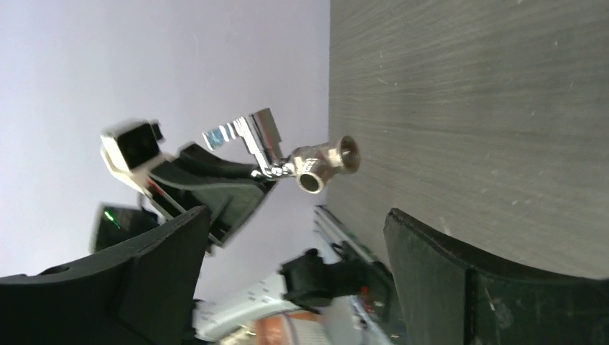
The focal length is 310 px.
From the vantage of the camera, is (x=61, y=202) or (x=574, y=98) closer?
(x=574, y=98)

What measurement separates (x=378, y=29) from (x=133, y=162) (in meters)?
0.40

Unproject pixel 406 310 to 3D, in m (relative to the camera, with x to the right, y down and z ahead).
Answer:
(0.041, 0.051, 0.118)

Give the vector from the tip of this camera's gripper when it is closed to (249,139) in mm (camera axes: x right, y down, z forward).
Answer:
(-36, -46, 88)

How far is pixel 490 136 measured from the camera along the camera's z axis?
0.29 m

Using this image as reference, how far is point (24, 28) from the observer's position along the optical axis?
0.62 m

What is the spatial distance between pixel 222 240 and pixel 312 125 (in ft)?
1.90

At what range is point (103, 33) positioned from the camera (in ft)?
2.16

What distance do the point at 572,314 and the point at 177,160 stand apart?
30.7cm

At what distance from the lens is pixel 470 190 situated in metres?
0.32

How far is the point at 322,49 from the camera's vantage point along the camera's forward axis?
786 millimetres

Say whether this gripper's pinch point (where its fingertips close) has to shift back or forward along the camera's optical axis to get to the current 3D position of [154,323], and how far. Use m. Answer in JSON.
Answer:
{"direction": "back", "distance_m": 0.055}

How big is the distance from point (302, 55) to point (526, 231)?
0.65m

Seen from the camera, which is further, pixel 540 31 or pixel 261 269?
pixel 261 269

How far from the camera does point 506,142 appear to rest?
27.6cm

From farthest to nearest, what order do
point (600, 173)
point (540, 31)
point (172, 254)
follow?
point (540, 31) → point (600, 173) → point (172, 254)

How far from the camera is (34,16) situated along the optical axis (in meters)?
0.62

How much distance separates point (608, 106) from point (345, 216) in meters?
0.49

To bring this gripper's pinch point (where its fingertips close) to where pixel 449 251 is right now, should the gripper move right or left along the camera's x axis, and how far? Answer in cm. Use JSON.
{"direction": "right", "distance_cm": 4.6}

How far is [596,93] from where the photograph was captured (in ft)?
0.69

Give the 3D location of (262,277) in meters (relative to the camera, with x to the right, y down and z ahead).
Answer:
(-0.109, 0.287, 0.886)

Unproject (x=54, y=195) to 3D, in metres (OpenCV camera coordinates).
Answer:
(-0.561, 0.043, 0.702)

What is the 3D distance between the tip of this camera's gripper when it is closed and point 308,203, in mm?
730

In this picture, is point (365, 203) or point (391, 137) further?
point (365, 203)

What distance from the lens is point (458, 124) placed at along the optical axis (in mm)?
333

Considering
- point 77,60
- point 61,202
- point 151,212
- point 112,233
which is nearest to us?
point 112,233

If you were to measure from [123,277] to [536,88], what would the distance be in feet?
1.00
